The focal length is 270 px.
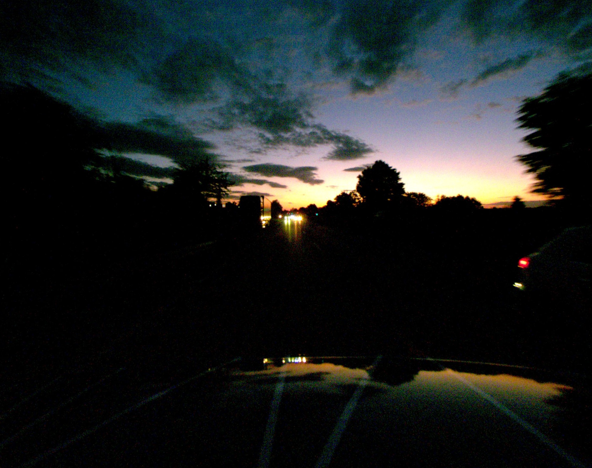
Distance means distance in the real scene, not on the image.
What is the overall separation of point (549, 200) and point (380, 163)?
133ft

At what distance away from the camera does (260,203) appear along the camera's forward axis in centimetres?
2962

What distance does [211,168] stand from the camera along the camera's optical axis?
4109cm

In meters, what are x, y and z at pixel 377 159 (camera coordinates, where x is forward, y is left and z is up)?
(60.55, -18.15, 16.56)

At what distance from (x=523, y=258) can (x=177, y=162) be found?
1634 inches

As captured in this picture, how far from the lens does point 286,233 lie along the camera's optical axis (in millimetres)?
23826

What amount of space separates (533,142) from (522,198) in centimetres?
1752

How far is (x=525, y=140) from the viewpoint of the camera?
20.7m

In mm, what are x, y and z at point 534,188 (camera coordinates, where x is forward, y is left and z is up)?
(21789, -18609, 3593)

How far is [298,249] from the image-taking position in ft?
43.1

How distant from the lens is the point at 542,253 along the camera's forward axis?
3.22 meters

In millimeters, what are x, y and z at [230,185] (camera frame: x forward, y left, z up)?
(42309, 10271, 7610)

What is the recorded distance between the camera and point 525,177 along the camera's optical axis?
73.8ft

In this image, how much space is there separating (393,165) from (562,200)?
42260mm

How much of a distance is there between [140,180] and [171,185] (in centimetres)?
1218

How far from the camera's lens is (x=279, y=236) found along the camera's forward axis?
70.5 ft

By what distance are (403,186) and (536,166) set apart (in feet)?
141

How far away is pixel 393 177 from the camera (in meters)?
58.9
